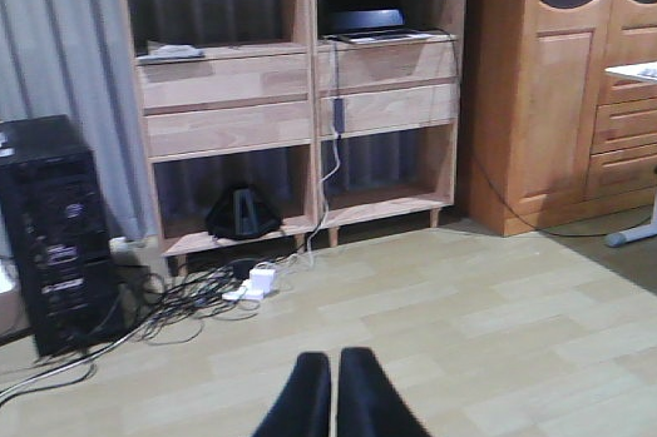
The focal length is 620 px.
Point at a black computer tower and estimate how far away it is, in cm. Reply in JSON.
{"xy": [40, 158], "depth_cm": 160.1}
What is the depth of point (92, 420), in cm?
154.5
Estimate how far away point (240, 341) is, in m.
1.84
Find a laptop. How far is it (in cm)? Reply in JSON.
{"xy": [364, 4], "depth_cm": 228.0}
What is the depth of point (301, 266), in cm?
228.7
